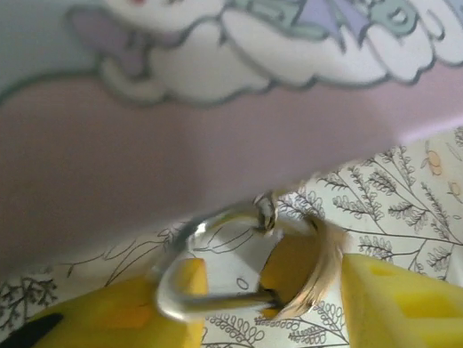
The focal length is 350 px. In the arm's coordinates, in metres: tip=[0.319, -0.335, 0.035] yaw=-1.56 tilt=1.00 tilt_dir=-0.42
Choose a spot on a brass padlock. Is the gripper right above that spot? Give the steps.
Brass padlock: at (307, 275)
Spot straight below the gripper: (242, 277)
Gap right in the image ≈ 0.013 m
Gap up in the image ≈ 0.000 m
Image right, in the arm's axes = (cos(yaw), sin(yaw)) = (cos(-1.56), sin(-1.56)) = (0.011, -1.000)
Image up, in the arm's axes = (-sin(yaw), cos(yaw)) = (1.000, 0.011)
Move = gap right × image right + gap up × image up = 0.013 × (0.011, -1.000) + 0.000 × (1.000, 0.011) = (0.000, -0.013) m
Goal = tip + move = (0.319, -0.335) + (0.000, -0.013) = (0.319, -0.348) m
Length of the move = √(0.000² + (-0.013)²) = 0.013 m
Lined up (within 0.02 m)? 0.013 < 0.02, so yes
